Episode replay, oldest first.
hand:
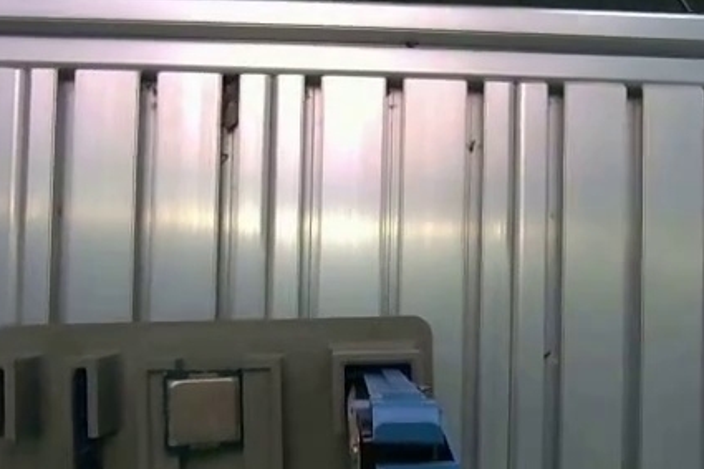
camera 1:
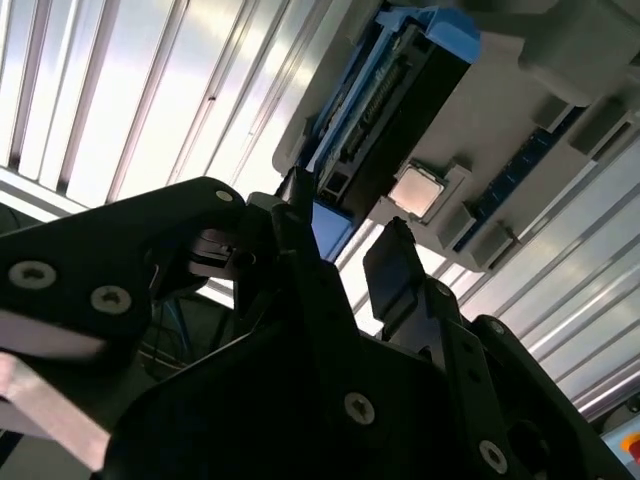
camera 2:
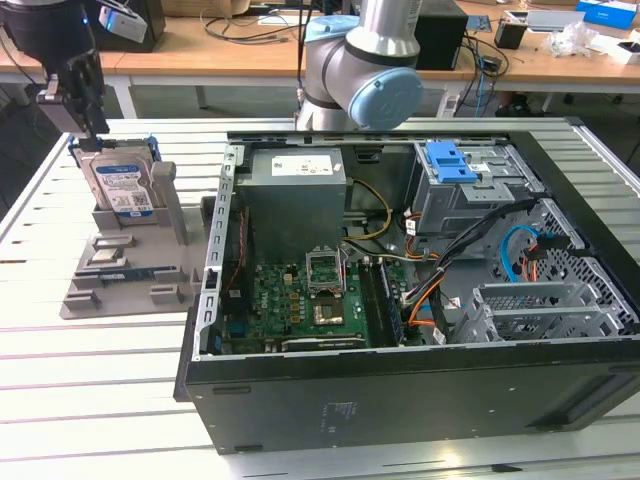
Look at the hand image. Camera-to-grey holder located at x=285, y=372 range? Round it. 0.31 meters.
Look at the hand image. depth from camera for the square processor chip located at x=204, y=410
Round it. 0.30 meters.
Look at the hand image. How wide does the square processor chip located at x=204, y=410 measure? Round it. 0.03 meters.
